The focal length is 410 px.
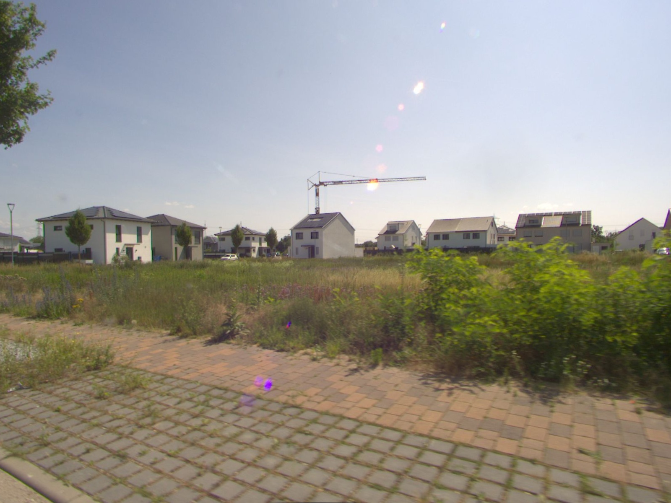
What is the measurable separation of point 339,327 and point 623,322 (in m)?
3.56

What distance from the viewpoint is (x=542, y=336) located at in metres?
4.85

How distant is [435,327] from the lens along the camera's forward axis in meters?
5.99

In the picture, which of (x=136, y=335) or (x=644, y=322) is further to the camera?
(x=136, y=335)

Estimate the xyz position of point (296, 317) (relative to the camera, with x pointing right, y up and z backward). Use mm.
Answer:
(-654, -1058, -6761)

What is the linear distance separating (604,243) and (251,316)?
302ft

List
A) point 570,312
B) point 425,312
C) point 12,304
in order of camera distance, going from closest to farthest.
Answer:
point 570,312
point 425,312
point 12,304

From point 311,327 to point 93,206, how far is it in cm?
6297

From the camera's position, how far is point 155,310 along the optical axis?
8.35m

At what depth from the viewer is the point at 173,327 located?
24.1ft

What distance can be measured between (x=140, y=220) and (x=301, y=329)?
194ft

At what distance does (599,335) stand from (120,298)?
8.68 metres

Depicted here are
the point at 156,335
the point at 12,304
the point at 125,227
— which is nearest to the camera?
the point at 156,335

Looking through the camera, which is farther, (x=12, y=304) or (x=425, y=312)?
(x=12, y=304)

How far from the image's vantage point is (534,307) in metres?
5.29

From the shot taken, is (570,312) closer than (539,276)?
Yes

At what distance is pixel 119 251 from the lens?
5520 cm

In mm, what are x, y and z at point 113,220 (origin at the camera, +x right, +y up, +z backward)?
(-29930, 3963, -53979)

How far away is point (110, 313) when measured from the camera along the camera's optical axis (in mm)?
8543

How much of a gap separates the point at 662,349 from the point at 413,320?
279cm

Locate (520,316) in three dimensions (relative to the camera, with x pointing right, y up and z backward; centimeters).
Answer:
(222, -75, -508)

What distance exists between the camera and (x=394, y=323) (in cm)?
582

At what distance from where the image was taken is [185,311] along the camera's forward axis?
8.01 meters
